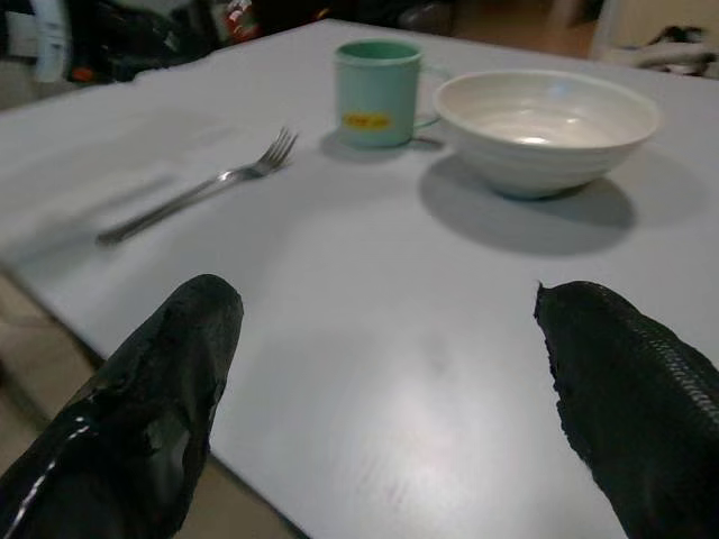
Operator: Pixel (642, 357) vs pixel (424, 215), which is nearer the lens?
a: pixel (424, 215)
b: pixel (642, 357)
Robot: b
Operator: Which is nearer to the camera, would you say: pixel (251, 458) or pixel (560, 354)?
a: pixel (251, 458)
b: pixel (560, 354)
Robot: b
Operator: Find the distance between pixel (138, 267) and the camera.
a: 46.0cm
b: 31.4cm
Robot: b
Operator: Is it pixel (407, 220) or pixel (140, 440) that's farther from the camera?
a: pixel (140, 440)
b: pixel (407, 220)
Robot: b
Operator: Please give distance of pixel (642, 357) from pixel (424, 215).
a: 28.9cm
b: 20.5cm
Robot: a
